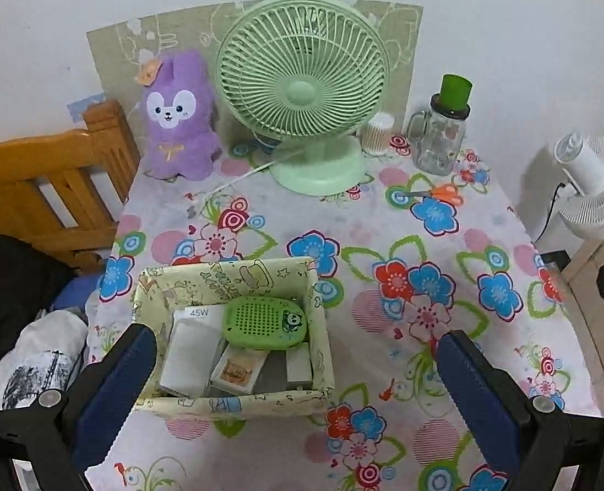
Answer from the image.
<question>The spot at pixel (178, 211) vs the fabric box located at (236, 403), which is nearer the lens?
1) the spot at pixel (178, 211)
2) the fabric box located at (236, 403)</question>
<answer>2</answer>
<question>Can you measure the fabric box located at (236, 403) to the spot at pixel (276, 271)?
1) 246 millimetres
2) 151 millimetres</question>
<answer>2</answer>
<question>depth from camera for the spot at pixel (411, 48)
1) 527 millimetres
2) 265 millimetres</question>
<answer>1</answer>
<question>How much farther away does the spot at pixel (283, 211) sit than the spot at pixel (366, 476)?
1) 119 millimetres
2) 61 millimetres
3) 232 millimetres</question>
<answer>3</answer>
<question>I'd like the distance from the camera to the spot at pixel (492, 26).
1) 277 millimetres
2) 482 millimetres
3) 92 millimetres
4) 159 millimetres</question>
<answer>2</answer>
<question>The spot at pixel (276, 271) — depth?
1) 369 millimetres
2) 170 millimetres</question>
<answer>1</answer>
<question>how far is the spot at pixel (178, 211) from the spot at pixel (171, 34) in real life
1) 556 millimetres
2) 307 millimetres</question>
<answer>2</answer>
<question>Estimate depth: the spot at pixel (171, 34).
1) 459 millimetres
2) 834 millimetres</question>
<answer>1</answer>
